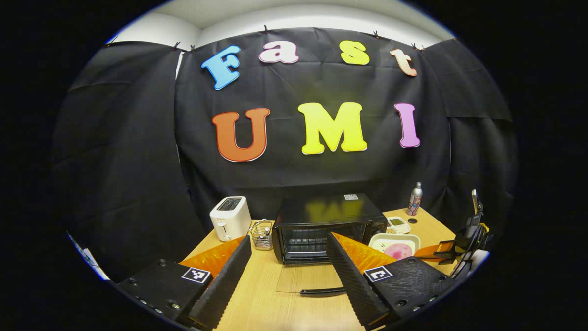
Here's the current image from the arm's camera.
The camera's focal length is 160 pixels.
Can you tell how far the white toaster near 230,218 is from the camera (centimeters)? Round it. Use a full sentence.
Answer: The white toaster near 230,218 appears at a camera distance of 51 cm.
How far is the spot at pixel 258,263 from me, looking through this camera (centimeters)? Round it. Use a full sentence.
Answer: The spot at pixel 258,263 has a depth from the camera of 43 cm.
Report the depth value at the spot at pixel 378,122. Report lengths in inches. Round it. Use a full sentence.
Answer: In this image, the depth of the spot at pixel 378,122 is roughly 28 in.
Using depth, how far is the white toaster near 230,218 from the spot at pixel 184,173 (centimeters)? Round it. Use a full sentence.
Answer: The Euclidean distance from the white toaster near 230,218 to the spot at pixel 184,173 measures 46 cm.
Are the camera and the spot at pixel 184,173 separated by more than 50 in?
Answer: No
